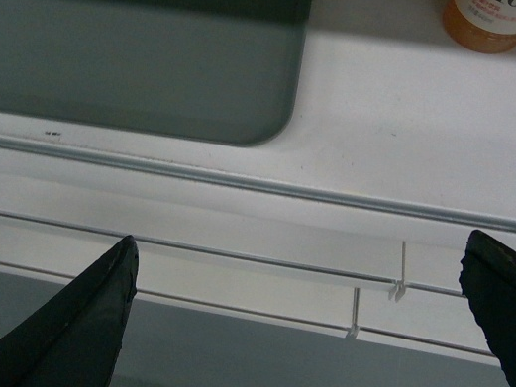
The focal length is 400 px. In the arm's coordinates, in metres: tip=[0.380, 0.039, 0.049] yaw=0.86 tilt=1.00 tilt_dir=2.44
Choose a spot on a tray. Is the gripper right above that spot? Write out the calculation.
Tray: pixel (148, 23)
Going straight down, the gripper lands at: (279, 305)
Gap right in the picture ≈ -0.103 m
Gap up in the picture ≈ 0.206 m
Picture right, in the arm's axes = (cos(yaw), sin(yaw)) = (cos(0.86), sin(0.86)) = (0.652, 0.758)
Picture up, in the arm's axes = (-sin(yaw), cos(yaw)) = (-0.758, 0.652)
Move = gap right × picture right + gap up × picture up = -0.103 × (0.652, 0.758) + 0.206 × (-0.758, 0.652) = (-0.223, 0.056) m
Goal = tip + move = (0.380, 0.039) + (-0.223, 0.056) = (0.157, 0.095) m
Length of the move = √((-0.223)² + 0.056²) = 0.230 m
Lined up (within 0.02 m)? 0.230 ≥ 0.02, so no
